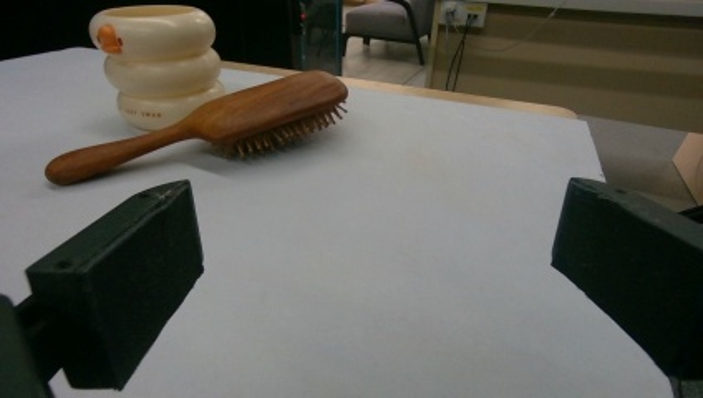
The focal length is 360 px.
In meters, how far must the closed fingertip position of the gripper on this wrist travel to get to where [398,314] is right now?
0.081

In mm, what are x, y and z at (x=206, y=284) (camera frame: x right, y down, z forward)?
(-76, 45, 190)

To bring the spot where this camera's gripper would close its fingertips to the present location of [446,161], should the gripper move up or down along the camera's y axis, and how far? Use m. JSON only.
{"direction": "up", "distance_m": 0.038}

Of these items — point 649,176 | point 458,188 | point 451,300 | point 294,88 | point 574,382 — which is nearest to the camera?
point 574,382

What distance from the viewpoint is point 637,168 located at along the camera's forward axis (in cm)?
154.8

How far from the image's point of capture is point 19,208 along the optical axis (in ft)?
0.797

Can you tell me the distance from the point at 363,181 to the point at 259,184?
79mm

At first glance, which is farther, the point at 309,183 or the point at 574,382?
the point at 309,183

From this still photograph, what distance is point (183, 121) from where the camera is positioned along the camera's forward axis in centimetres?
28.7

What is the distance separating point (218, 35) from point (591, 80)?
1388 mm

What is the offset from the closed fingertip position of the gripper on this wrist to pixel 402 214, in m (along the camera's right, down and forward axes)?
(0.025, 0.004, 0.129)

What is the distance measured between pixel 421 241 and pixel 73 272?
0.186m

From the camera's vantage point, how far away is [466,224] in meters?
0.231

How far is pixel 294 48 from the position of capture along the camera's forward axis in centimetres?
160.9

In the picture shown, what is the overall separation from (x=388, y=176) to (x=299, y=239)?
97 millimetres

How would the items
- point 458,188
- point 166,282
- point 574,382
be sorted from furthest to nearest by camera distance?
point 458,188
point 574,382
point 166,282

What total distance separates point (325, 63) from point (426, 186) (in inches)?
74.47

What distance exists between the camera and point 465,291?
18.7 cm

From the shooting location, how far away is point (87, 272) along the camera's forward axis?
0.181 feet

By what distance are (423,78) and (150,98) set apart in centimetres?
291.3

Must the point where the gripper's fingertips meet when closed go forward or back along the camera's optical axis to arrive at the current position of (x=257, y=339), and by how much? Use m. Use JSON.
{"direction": "forward", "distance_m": 0.051}

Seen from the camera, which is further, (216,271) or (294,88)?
(294,88)

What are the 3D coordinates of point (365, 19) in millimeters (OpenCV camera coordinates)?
(130, -1586, 3169)

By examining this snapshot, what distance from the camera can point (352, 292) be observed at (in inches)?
7.33

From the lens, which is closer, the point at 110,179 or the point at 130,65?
the point at 110,179

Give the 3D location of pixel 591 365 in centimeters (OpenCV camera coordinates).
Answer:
(10.2, 7.1, 15.2)

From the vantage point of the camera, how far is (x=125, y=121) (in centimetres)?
36.7
